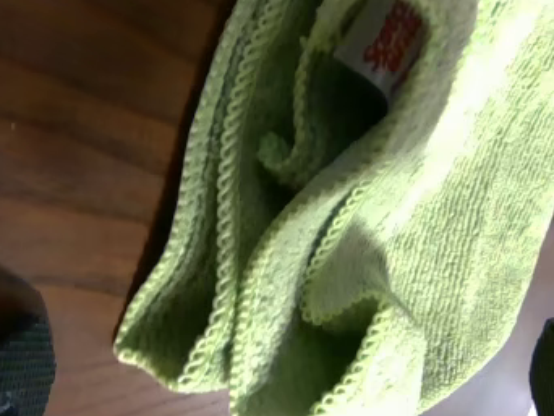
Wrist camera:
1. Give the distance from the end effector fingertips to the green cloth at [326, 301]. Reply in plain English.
Measured from the fingertips, the green cloth at [326, 301] is 1.8 cm away.
